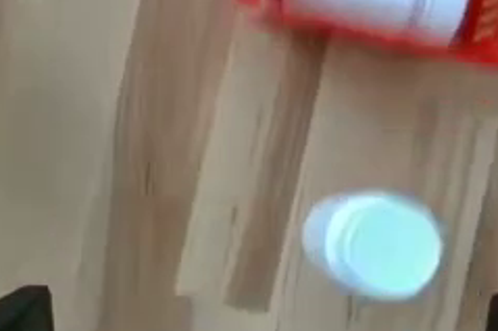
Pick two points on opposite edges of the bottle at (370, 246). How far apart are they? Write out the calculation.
True size: about 3.8 cm
Edges: (359, 294), (384, 193)
Size in the image = sqrt((384 - 359)^2 + (294 - 193)^2) = 104 px
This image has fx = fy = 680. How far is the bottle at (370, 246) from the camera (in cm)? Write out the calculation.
Depth = focal length * true size / size in the image = 680 * 3.8 / 104 = 24.8 cm
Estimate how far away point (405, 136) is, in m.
0.314
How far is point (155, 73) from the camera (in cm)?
30.6
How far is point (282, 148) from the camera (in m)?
0.311
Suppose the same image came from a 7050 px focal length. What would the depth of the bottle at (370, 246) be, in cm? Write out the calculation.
Depth = focal length * true size / size in the image = 7050 * 3.8 / 104 = 257.6 cm
